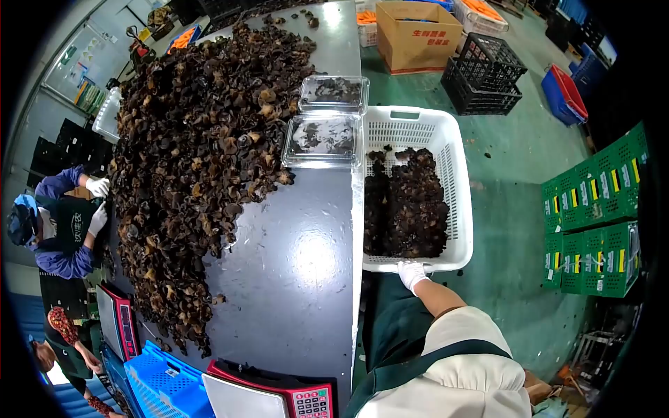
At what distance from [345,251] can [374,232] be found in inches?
18.22

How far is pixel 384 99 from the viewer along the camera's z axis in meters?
1.320

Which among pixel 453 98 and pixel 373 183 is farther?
pixel 453 98

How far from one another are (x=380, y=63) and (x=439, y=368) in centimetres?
178.2

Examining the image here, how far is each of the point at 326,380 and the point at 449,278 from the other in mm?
970

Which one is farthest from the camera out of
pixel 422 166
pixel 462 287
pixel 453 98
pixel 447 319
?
pixel 453 98

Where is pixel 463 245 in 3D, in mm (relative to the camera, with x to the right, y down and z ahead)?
(471, 114, 623)

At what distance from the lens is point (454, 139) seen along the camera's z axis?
0.658m

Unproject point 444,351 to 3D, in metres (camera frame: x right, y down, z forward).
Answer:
(0.128, 0.152, 0.171)

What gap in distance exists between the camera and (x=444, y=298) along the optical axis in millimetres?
330

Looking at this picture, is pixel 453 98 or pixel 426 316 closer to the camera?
pixel 426 316

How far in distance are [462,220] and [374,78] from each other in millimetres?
1260

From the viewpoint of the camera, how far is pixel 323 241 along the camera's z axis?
1.458ft

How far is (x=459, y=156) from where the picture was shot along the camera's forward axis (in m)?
0.644

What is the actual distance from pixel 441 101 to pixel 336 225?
1.367 meters

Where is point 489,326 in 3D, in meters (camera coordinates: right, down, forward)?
(0.216, 0.151, 0.190)

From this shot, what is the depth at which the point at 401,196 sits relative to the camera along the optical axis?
33.47 inches

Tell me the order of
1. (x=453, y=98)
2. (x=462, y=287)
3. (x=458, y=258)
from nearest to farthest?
(x=458, y=258), (x=462, y=287), (x=453, y=98)

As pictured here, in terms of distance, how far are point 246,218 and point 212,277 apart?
0.184 meters

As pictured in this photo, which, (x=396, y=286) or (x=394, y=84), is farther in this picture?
(x=394, y=84)

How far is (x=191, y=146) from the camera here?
0.470 meters

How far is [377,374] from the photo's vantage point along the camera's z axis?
19.2 cm

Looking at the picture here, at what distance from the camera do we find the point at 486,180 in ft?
3.574
